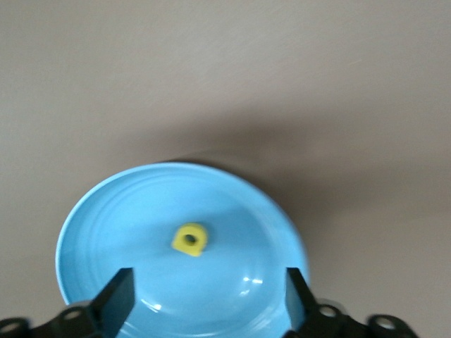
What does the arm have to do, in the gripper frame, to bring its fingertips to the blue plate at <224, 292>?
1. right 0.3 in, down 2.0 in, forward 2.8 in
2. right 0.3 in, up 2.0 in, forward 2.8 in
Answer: 1
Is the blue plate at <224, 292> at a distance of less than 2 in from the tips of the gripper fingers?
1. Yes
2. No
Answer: 2
